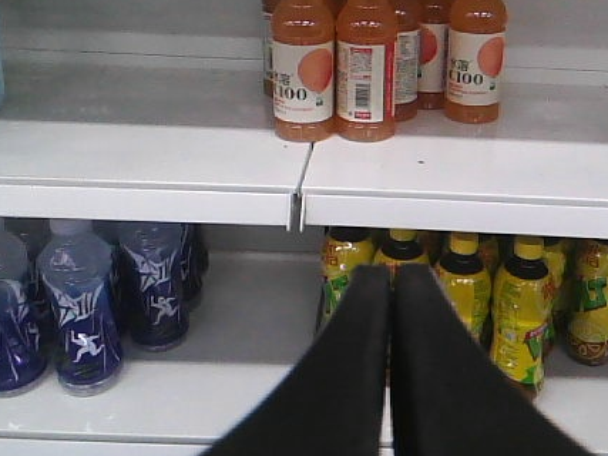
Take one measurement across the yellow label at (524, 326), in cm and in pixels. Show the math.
Physical span ≈ 5.4 cm
Opposite edges: (494, 323), (545, 329)
Span in the image = √((545 − 494)² + (329 − 323)²) = 51 px
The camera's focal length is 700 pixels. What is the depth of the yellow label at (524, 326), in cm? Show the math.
Depth = focal length × physical span / span in the image = 700 × 5.4 / 51 = 74.1 cm
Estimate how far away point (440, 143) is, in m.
0.750
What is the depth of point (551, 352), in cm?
88.6
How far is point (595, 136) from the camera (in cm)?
78.0
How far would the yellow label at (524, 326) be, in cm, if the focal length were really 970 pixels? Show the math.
Depth = focal length × physical span / span in the image = 970 × 5.4 / 51 = 102.7 cm
